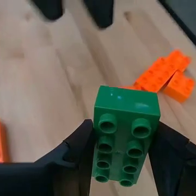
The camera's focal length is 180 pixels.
What distance separates the green block at x=124, y=132 from the camera (cm)? Write numbers in words.
nine centimetres
How distant is the green block at x=124, y=132 from the surface at x=152, y=48 (cm)? Write numbers in words.
twenty-four centimetres
From where this photo was taken, how far away is the surface at x=12, y=36 (cm)? Write numbers in words.
twenty-seven centimetres
